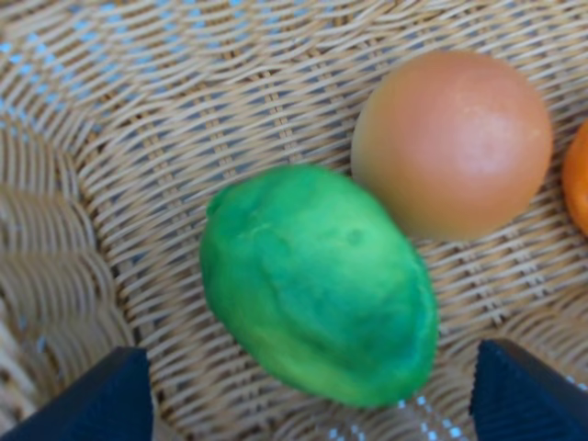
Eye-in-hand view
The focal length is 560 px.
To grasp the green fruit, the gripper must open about 54 mm.
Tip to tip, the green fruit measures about 78 mm.
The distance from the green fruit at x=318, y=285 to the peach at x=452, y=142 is 65 mm.
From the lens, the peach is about 172 mm away.
